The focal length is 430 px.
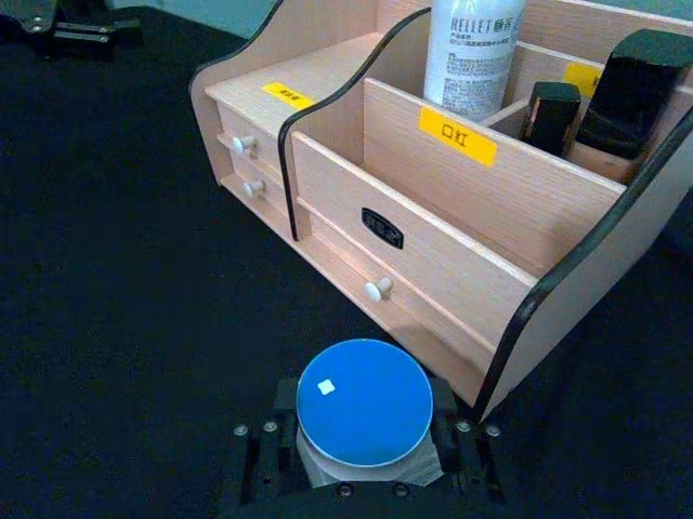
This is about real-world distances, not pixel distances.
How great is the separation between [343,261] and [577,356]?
149mm

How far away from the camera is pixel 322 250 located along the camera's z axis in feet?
0.972

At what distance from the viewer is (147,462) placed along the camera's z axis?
208 millimetres

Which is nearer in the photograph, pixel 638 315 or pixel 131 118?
pixel 638 315

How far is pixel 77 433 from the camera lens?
22.0cm

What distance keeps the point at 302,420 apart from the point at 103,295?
0.678ft

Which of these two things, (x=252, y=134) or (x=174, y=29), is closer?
(x=252, y=134)

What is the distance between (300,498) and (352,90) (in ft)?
0.734

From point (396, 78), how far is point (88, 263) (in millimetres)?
252

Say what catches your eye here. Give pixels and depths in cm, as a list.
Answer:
- watermelon frost (365,403): 14.5 cm

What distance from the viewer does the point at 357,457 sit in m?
0.135

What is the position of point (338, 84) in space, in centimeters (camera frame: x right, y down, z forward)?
(-0.4, -12.5, 30.3)

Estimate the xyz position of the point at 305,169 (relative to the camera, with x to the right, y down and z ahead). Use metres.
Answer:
(-0.022, -0.053, 0.252)

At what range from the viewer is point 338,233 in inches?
10.06

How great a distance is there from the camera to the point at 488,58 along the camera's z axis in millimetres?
207

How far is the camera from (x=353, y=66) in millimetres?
327

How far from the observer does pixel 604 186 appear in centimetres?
17.4

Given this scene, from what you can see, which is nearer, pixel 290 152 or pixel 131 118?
pixel 290 152
